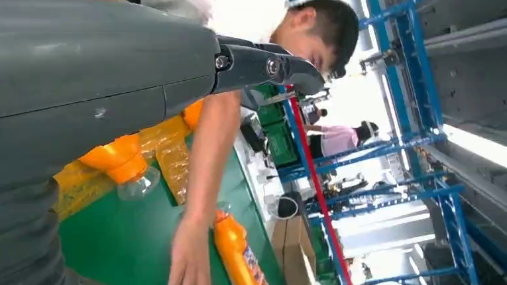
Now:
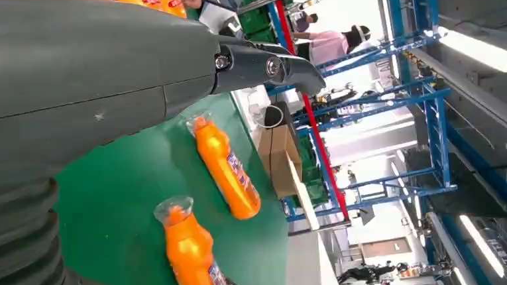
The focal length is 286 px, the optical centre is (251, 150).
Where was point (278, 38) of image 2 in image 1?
[292, 129]
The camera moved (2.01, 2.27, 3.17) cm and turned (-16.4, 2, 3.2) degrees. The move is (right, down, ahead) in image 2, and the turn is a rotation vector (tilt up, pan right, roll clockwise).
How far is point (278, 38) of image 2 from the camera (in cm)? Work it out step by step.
In image 1: (292, 129)
Lens distortion: small
Corrected for the turn = (292, 129) rotated by (16.4, -2, -3.2) degrees = (280, 41)
Parallax in y = 41 - 38 = 3 px, too small to triangulate
Estimated depth ≈ 232.4 cm
